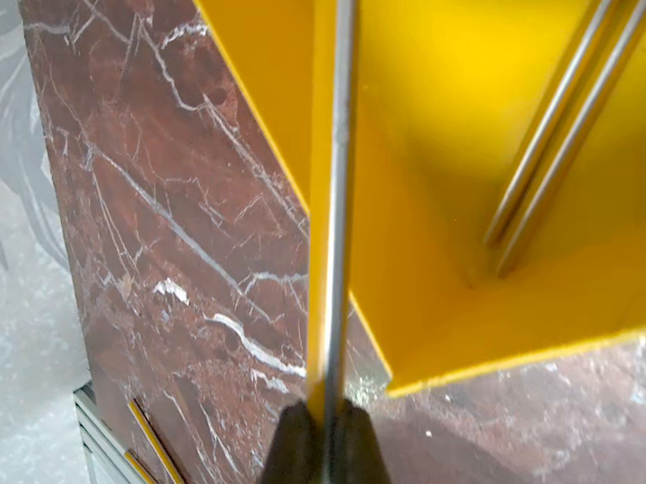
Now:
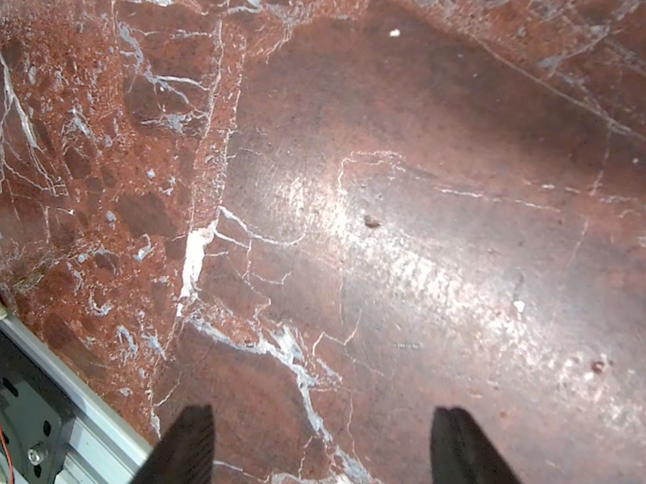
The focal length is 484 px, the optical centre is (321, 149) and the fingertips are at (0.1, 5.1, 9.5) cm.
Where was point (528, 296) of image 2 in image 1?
out of view
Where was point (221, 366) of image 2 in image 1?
out of view
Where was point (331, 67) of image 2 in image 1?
[398, 449]
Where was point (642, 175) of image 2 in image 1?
out of view
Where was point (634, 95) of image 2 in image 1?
out of view
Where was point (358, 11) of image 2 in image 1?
[400, 415]
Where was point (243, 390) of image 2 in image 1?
out of view
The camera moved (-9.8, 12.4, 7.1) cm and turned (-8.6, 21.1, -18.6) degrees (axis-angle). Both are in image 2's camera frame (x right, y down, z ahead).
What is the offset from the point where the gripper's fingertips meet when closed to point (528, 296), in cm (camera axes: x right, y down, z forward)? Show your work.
Same point in image 1: out of view, so can't triangulate
Depth by eye ≈ 16.5 cm
Right of the camera ≈ 7.1 cm
Down from the camera ≈ 4.7 cm
Offset = (right, down, depth) - fingertips = (7.1, 4.7, 16.5) - (0.1, 5.1, 9.5) = (7.0, -0.4, 7.0) cm
Is that point where the fingertips would close? no
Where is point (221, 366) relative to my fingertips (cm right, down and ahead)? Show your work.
Same point in image 1: out of view, so can't triangulate
Depth by eye ≈ 23.2 cm
Right of the camera ≈ -4.8 cm
Down from the camera ≈ 9.7 cm
Offset = (right, down, depth) - fingertips = (-4.8, 9.7, 23.2) - (0.1, 5.1, 9.5) = (-4.9, 4.6, 13.7) cm
Is that point where the fingertips would close? no
